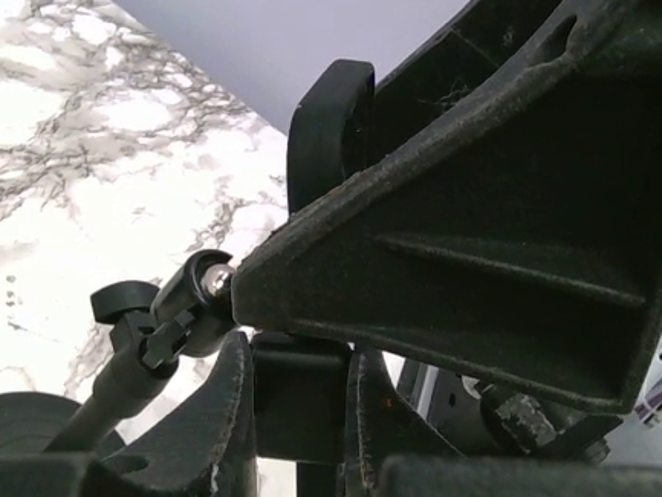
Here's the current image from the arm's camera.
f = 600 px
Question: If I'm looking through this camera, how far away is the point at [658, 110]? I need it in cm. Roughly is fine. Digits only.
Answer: 9

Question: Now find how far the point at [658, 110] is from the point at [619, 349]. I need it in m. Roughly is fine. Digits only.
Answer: 0.04

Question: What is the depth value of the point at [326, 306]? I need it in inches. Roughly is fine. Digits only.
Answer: 5

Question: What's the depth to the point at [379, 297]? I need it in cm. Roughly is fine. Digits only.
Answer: 12

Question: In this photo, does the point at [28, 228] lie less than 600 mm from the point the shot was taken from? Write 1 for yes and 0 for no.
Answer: 1

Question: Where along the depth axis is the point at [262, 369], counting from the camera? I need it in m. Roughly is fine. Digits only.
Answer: 0.12

